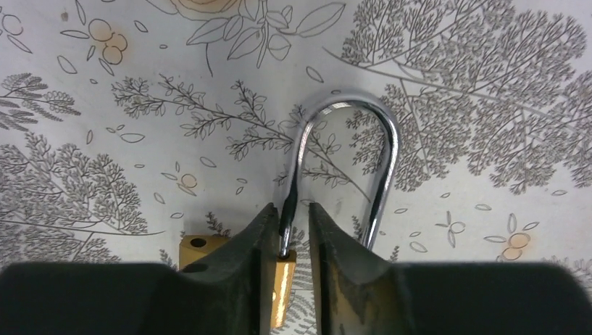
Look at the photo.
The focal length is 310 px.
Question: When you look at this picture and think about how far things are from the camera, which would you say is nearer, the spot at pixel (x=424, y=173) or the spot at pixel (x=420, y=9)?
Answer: The spot at pixel (x=420, y=9)

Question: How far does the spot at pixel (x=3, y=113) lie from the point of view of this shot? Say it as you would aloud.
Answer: Six inches

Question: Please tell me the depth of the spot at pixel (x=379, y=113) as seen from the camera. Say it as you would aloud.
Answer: Five inches

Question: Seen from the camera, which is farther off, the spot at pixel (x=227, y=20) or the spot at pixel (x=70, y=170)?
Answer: The spot at pixel (x=70, y=170)

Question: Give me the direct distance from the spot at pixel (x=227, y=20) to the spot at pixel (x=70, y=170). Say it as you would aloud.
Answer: Four inches

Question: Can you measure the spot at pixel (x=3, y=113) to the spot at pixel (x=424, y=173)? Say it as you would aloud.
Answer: Eight inches

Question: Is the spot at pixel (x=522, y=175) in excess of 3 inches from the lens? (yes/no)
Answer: Yes

